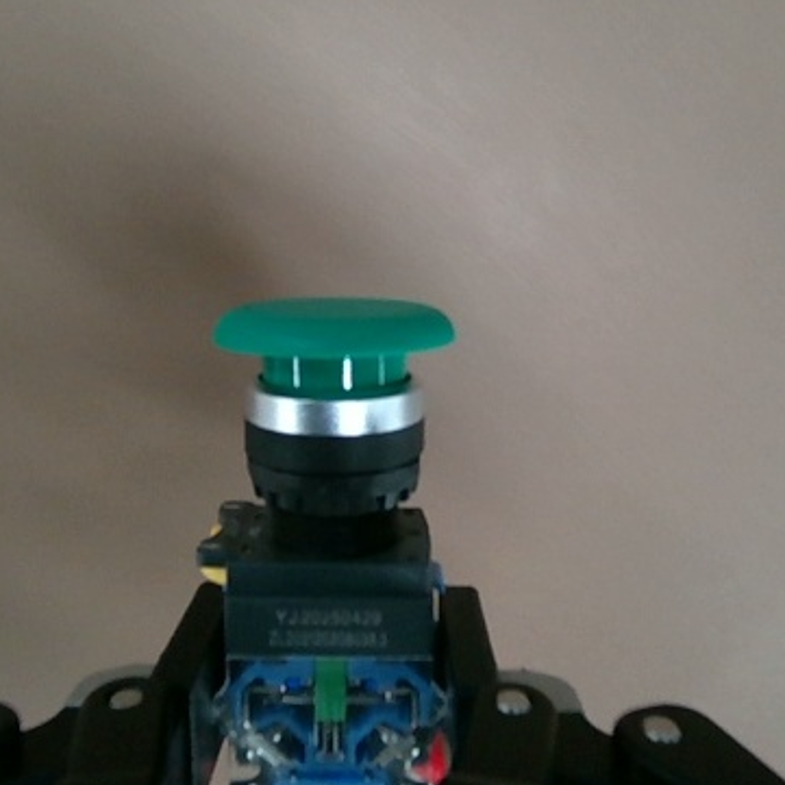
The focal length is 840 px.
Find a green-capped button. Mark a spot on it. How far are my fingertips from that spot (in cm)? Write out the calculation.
Where the fingertips would meet: pixel (343, 635), depth ≈ 16.4 cm
Green-capped button: pixel (322, 346), depth ≈ 12.5 cm
Ahead = object depth - fingertip depth = 12.5 - 16.4 = -3.9 cm
Right of the fingertips ≈ 0.0 cm
Down from the fingertips ≈ -5.7 cm
Straight-line distance = sqrt(ahead^2 + right^2 + down^2) = sqrt((-3.9)^2 + 0.0^2 + (-5.7)^2) = 6.9 cm
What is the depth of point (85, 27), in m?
0.275
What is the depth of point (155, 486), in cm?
31.1
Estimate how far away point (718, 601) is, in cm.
34.4
